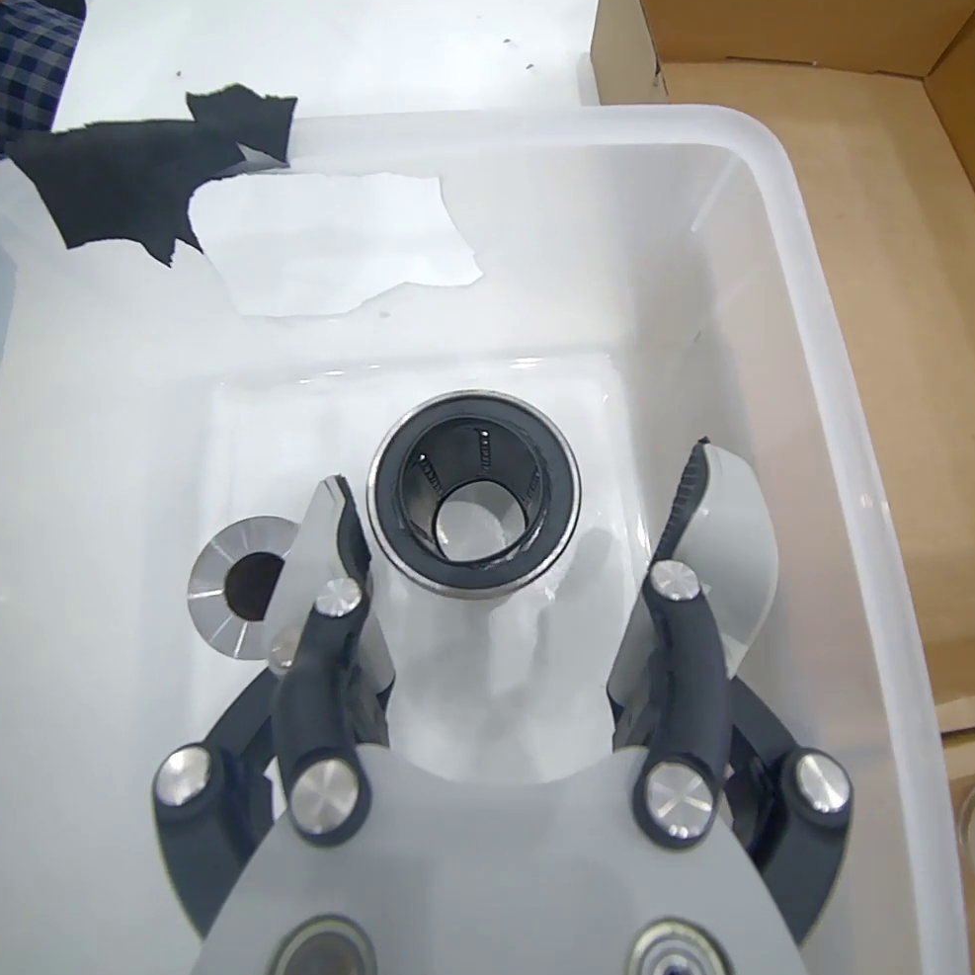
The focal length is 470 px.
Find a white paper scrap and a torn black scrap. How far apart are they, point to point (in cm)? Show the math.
White paper scrap: pixel (331, 246), depth ≈ 13.1 cm
Torn black scrap: pixel (136, 181), depth ≈ 10.6 cm
Difference across the image ≈ 3.7 cm
Depth difference = 13.1 − 10.6 = 2.5 cm
Distance = √(difference across the image² + depth difference²) = √(3.7² + 2.5²) = 4.5 cm
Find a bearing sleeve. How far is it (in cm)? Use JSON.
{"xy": [479, 496], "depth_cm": 18.3}
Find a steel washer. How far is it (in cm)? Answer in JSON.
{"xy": [238, 584], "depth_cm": 12.6}
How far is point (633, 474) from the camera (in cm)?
18.6
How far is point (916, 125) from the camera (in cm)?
23.9
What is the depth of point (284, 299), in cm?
15.0
